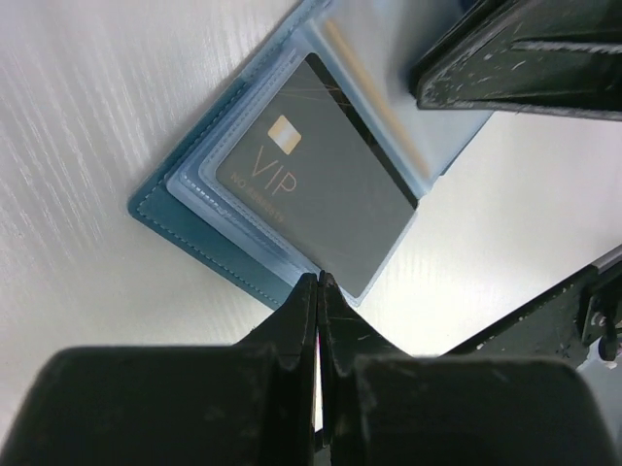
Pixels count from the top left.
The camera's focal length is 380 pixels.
Please report the distance between the lens and the point at <134, 195>. [cm]
Maybe 12.5 cm.
Tell me how far into the scene the point at <146, 313> sits, measured from the camera. [cm]
Close to 14.1 cm.
Depth of the point at <514, 19> from the viewer, in cm?
The camera is 12.5 cm from the point at <514, 19>.
Say the depth of the point at <253, 372>. [cm]
Maybe 3.4 cm.
Do you think the point at <606, 319> or the point at <491, 94> is closer to the camera?
The point at <491, 94>.
How distant is the point at <491, 94> from the point at <134, 195>, in cm?
Close to 13.4 cm.
Find the distance between the point at <53, 102> and the camera. [cm]
Its depth is about 10.6 cm.
